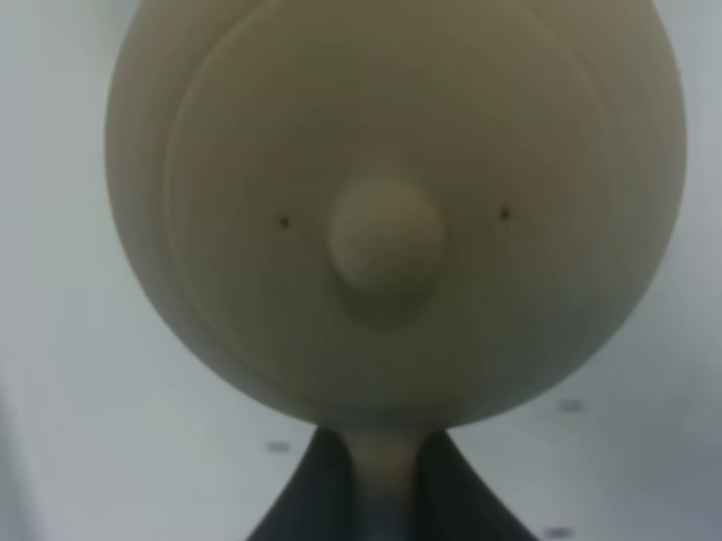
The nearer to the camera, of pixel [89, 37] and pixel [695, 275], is pixel [695, 275].
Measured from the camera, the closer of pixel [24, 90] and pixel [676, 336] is pixel [676, 336].
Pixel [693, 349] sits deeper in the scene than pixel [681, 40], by 36 mm.
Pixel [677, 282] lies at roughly 221 mm from the camera.
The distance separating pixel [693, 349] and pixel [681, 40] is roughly 100 mm.
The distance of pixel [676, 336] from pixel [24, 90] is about 268 mm.
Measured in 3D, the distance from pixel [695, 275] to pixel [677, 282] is 6 mm.
